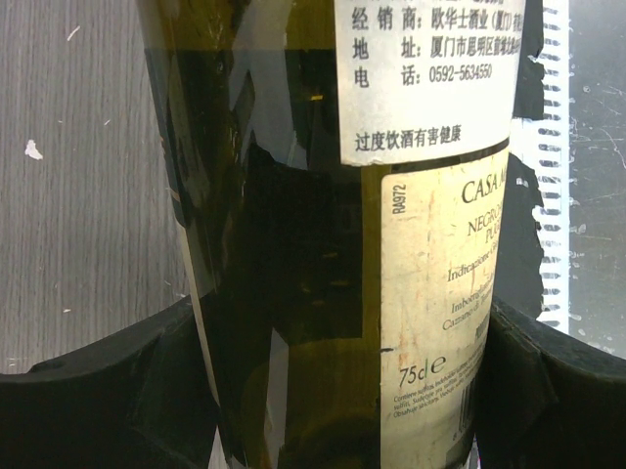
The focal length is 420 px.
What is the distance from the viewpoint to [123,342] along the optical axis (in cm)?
9.2

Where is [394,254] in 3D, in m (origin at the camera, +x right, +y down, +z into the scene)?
(0.013, 0.003, 0.068)

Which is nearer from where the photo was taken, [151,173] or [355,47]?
[355,47]

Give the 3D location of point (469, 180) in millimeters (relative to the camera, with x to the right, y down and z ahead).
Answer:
(26, -9, 69)

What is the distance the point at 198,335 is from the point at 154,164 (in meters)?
0.163

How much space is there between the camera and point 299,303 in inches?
2.81

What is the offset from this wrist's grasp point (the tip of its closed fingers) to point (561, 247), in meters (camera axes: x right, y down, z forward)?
(0.160, -0.010, 0.127)

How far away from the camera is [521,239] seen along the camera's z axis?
0.270m

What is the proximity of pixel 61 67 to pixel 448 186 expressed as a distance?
23.5cm

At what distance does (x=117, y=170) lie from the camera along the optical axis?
9.16 inches

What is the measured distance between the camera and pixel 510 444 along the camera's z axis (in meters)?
0.086

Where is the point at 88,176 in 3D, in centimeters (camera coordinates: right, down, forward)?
(-11.6, -3.0, 23.0)

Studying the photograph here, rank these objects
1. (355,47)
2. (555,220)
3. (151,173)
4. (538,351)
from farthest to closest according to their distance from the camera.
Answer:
(555,220)
(151,173)
(538,351)
(355,47)

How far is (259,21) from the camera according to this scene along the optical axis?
0.057 meters

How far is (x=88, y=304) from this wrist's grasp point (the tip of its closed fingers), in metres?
0.150

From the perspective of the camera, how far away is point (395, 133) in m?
0.061

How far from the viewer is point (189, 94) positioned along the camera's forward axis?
0.066 meters

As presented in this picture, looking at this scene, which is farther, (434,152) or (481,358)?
(481,358)

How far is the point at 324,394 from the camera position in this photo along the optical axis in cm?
7.8

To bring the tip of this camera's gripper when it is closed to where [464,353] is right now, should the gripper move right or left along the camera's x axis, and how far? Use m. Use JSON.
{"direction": "right", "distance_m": 0.020}

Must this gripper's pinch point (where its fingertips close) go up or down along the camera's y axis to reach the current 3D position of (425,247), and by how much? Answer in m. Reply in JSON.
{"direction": "up", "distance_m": 0.017}

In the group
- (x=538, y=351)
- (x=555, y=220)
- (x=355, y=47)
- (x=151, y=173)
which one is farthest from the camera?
(x=555, y=220)

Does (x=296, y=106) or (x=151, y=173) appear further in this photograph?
(x=151, y=173)

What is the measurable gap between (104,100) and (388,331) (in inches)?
8.64

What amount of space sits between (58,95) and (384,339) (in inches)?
9.04

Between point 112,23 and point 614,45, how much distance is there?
0.334 m

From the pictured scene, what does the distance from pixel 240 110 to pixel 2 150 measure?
0.712ft
